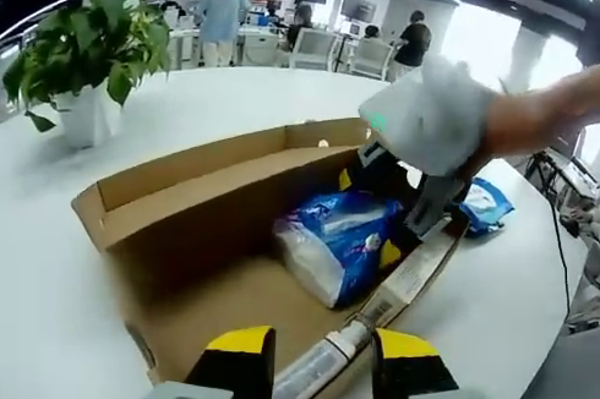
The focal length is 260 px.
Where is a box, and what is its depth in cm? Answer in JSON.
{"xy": [178, 223], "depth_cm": 16.8}
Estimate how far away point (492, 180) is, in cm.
56.6
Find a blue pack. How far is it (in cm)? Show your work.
Pixel: (332, 238)
Edge pixels: (275, 221), (379, 260)
Apparent span = sqrt((379 - 275)^2 + (260 - 221)^2) = 111 px
True span ≈ 10.8 cm
Depth = focal length * true span / apparent span = 260 * 10.8 / 111 = 25.3 cm
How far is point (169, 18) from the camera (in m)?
3.109
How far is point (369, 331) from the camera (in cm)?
19.9
